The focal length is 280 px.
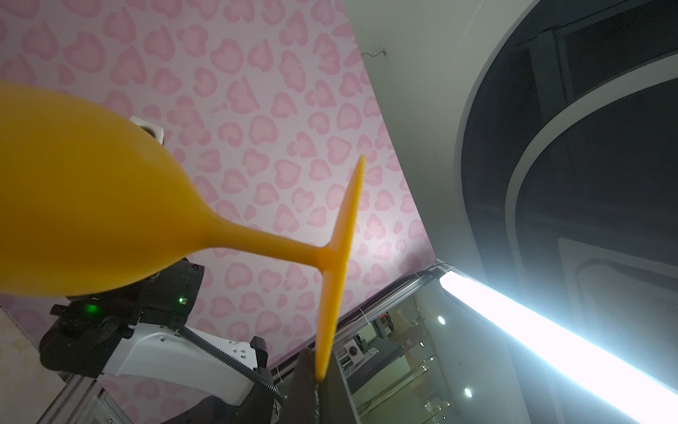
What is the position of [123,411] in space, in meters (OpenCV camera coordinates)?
(-0.540, 0.466, 0.651)

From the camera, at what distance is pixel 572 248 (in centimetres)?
189.3

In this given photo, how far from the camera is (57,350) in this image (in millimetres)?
251

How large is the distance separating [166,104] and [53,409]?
61.9 cm

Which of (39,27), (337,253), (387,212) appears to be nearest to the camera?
(337,253)

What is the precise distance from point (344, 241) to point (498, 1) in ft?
6.315

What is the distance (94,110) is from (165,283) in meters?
0.254

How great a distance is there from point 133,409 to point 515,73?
2.643 metres

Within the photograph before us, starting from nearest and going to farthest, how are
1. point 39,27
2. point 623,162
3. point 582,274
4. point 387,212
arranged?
1. point 39,27
2. point 387,212
3. point 623,162
4. point 582,274

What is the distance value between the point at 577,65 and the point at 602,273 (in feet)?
3.910

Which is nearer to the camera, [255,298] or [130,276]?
[130,276]

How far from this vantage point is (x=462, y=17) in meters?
1.696

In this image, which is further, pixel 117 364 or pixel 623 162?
pixel 623 162

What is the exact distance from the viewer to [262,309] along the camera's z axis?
29.07 inches

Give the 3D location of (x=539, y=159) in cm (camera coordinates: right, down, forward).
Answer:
(118.9, -29.6, 175.1)

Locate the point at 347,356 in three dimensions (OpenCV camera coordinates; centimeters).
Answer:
(2.0, 38.2, 79.4)

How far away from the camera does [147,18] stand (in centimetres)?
54.1

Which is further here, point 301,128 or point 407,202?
point 407,202

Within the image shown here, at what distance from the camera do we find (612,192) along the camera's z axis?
1839 millimetres

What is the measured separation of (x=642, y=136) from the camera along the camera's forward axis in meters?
1.621

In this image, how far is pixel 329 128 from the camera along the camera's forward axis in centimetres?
72.4

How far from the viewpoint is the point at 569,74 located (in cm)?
181.3

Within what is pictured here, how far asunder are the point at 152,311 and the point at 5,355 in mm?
458
